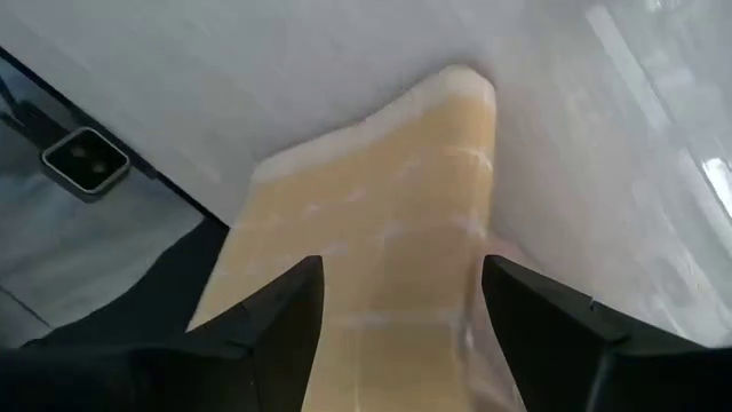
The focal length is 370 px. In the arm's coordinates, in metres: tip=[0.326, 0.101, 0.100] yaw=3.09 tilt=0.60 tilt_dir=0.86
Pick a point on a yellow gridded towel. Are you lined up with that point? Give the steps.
Yellow gridded towel: at (378, 252)
Where the gripper would land if lowered vertically: (463, 145)
Error right in the image ≈ -0.020 m
Error up in the image ≈ -0.035 m
Image right, in the arm's axes = (cos(yaw), sin(yaw)) = (cos(3.09), sin(3.09)) = (-0.999, 0.052)
Image up, in the arm's axes = (-sin(yaw), cos(yaw)) = (-0.052, -0.999)
Move = error right × image right + error up × image up = -0.020 × (-0.999, 0.052) + (-0.035) × (-0.052, -0.999) = (0.022, 0.034) m
New position = tip + move = (0.326, 0.101) + (0.022, 0.034) = (0.348, 0.135) m
Distance to move = √(0.022² + 0.034²) = 0.040 m
Lined up (within 0.02 m)? 0.040 ≥ 0.02, so no
